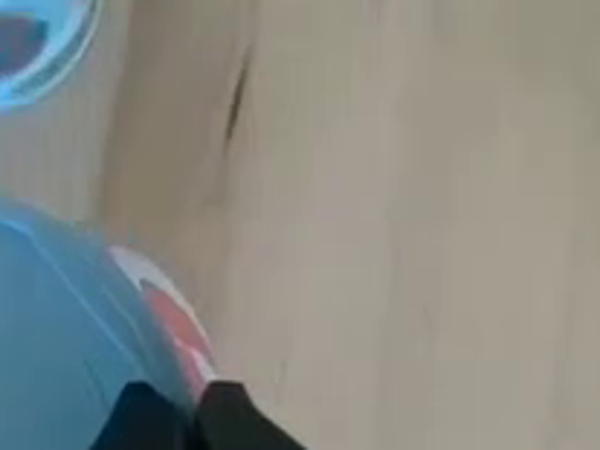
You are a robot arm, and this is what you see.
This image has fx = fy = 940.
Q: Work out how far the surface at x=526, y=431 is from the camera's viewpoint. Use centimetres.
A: 28.4
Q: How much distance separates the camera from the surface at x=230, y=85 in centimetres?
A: 28.3
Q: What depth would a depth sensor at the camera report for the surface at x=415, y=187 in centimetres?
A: 28.6
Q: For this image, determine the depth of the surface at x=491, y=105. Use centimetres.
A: 29.1
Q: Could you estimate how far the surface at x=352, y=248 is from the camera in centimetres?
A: 28.3
